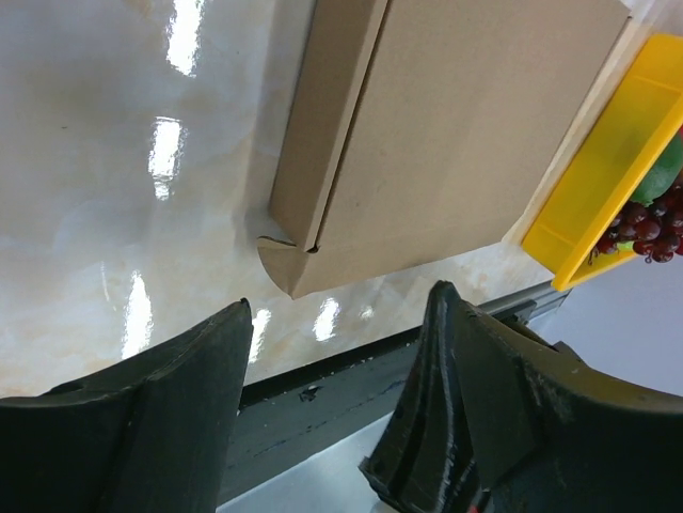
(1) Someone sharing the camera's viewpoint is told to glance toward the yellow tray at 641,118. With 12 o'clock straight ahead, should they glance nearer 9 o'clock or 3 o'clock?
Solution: 3 o'clock
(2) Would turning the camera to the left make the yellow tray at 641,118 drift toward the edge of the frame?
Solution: Yes
